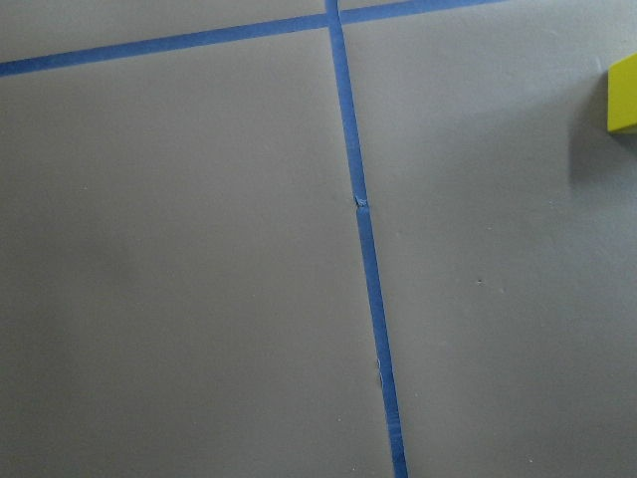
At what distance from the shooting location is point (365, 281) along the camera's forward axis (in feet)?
1.114

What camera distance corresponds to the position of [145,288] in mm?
338

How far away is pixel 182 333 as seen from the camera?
339 mm

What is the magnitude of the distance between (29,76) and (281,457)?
333 millimetres

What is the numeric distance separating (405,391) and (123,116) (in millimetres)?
288

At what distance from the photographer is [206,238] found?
0.337 metres

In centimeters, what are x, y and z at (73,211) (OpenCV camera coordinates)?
(-17.8, -2.2, 33.6)

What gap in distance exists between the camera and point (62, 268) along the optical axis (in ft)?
1.106

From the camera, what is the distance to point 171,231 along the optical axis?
0.337 meters

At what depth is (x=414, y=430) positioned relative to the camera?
0.343 m

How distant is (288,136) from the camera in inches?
13.22

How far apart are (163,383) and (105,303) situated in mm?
73

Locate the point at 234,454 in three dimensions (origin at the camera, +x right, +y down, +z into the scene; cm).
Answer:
(-6.3, 15.7, 34.2)

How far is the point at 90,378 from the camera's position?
0.340 metres

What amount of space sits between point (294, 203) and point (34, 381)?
232 mm

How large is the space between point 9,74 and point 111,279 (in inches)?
6.51

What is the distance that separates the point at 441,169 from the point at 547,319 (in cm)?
13.6

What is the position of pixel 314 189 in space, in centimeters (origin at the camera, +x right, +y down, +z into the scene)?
(-0.4, -3.8, 33.7)
